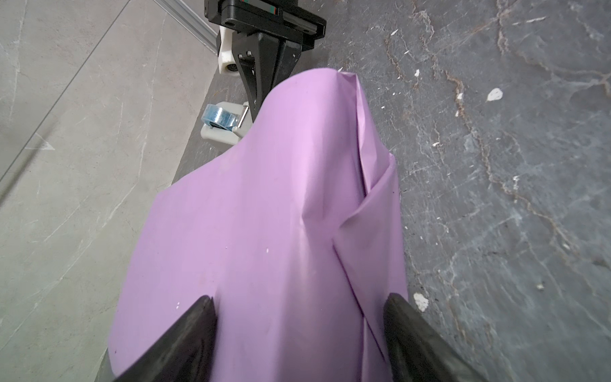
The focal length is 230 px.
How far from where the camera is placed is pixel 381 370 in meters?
0.082

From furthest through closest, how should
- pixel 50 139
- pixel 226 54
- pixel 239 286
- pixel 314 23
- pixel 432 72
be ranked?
pixel 50 139
pixel 226 54
pixel 314 23
pixel 432 72
pixel 239 286

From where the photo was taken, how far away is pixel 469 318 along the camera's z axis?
10.2cm

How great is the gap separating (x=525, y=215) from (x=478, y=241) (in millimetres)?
21

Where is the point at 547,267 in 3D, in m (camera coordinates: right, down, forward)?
(0.096, 0.028, 0.093)

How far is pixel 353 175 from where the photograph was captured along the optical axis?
8.8 cm

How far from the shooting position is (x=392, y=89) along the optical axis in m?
0.177

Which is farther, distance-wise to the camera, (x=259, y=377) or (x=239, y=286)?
(x=239, y=286)

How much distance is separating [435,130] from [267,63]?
0.147 m

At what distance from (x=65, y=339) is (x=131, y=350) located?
1.351 feet

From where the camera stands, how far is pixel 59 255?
1.250ft

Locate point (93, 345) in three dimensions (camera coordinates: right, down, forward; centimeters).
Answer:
(-37.4, 25.4, 39.9)

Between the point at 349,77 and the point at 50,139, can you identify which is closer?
the point at 349,77

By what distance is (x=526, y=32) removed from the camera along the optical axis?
0.418 ft

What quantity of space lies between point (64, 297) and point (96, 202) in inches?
6.15

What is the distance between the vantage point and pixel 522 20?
131 millimetres

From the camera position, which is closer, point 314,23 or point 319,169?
point 319,169

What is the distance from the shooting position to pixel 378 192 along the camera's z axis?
0.091 m

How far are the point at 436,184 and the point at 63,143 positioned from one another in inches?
23.34

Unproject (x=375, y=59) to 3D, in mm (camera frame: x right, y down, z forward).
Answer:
(63, -112, 202)

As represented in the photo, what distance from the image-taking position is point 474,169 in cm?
12.1

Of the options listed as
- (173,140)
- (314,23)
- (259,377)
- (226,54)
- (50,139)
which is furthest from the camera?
(173,140)

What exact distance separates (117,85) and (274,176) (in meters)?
0.597
